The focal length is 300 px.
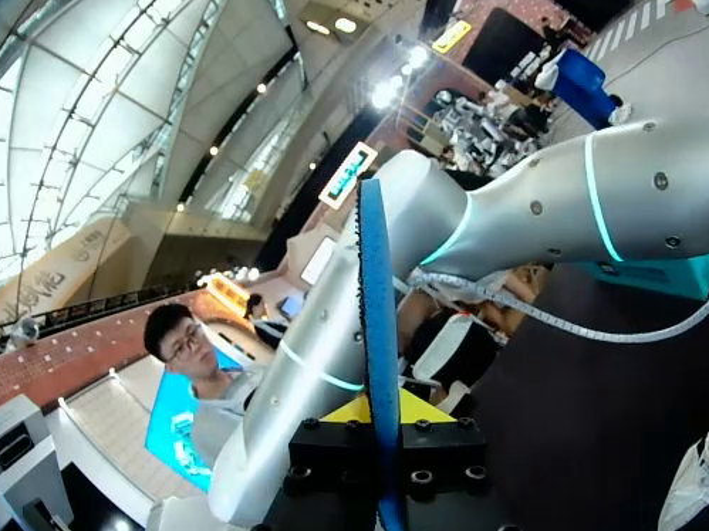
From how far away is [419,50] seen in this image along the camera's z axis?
5288 millimetres

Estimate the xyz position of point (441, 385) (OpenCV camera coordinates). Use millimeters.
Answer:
(470, 666, 1514)

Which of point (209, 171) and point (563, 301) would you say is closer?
point (563, 301)

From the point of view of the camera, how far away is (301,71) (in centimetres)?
564.3

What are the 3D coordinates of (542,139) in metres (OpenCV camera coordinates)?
(2.864, -2.042, 3.729)

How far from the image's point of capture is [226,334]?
4347 millimetres

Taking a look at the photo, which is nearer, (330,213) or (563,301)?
(563,301)

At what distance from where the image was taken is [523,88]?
14.695 feet

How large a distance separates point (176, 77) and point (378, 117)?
15.416 feet

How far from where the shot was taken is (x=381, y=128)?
665.2 centimetres

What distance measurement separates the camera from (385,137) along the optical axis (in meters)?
6.694

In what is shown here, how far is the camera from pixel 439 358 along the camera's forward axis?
1.425 metres

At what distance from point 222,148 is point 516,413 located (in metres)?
6.164

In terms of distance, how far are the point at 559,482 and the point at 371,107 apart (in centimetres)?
750.3

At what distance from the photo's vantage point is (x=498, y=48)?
455.4 cm

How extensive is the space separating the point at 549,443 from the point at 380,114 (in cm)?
730.0

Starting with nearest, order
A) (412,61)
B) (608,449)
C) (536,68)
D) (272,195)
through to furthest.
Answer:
(608,449)
(536,68)
(412,61)
(272,195)
